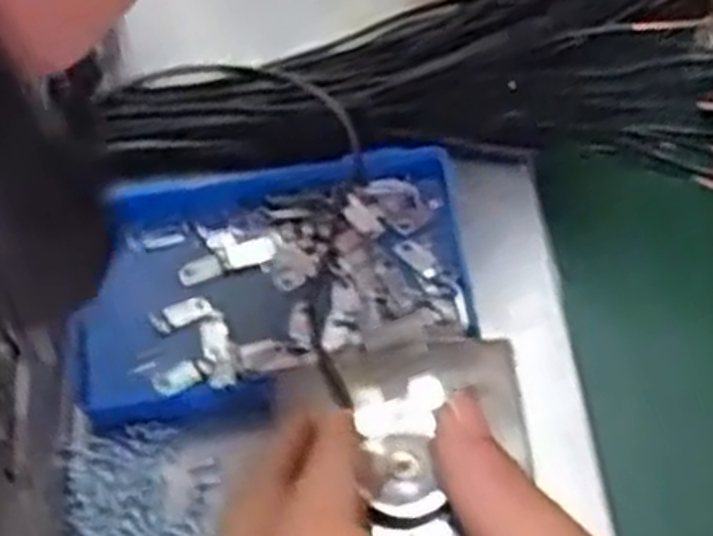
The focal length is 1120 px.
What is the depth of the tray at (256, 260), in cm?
32.6
